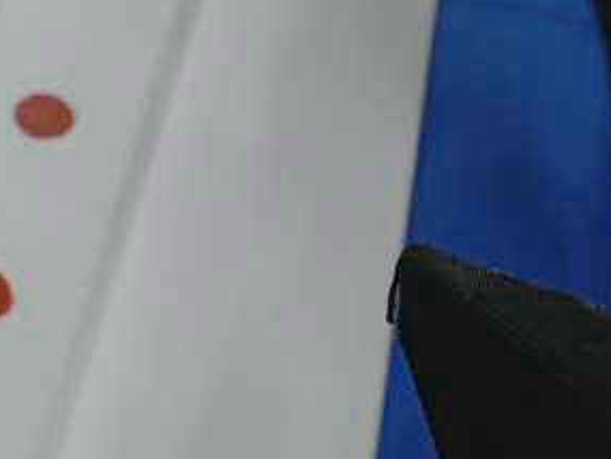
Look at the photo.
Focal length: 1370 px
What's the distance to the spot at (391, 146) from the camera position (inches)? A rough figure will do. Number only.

17

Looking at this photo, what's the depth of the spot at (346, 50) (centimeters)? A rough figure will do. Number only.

45

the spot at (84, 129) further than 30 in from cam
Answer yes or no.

no

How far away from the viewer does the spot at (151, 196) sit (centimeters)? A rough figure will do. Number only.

40

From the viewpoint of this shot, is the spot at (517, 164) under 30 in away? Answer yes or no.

yes

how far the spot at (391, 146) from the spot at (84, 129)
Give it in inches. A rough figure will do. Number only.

4

